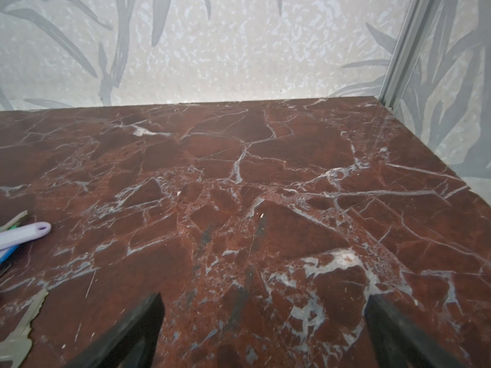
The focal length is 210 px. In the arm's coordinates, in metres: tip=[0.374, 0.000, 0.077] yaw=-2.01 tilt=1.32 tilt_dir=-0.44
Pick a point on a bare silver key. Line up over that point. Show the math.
Bare silver key: at (16, 334)
Going straight down, the gripper lands at: (261, 348)
Error right in the image ≈ -0.176 m
Error up in the image ≈ 0.009 m
Image right, in the arm's axes = (cos(yaw), sin(yaw)) = (cos(-2.01), sin(-2.01)) = (-0.425, -0.905)
Image up, in the arm's axes = (-sin(yaw), cos(yaw)) = (0.905, -0.425)
Move = error right × image right + error up × image up = -0.176 × (-0.425, -0.905) + 0.009 × (0.905, -0.425) = (0.083, 0.155) m
New position = tip + move = (0.374, 0.000) + (0.083, 0.155) = (0.457, 0.155) m
Distance to move = √(0.083² + 0.155²) = 0.176 m
Lined up before moving (within 0.02 m)? 0.176 ≥ 0.02, so no
